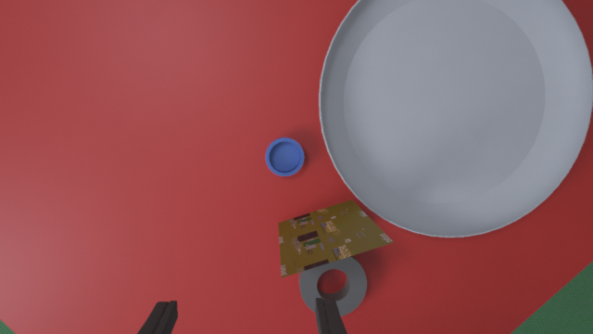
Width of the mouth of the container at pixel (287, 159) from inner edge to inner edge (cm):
2.9 centimetres
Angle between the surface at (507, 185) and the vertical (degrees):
66°
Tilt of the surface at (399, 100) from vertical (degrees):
90°
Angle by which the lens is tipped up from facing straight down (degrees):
7°
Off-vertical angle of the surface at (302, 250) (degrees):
0°
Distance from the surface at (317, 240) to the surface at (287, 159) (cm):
10.6 centimetres
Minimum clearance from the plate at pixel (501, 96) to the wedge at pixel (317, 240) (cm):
0.5 centimetres
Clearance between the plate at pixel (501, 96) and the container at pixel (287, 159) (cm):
2.3 centimetres
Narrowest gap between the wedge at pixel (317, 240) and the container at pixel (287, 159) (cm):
4.3 centimetres
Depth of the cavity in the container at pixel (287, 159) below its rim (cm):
1.1 centimetres
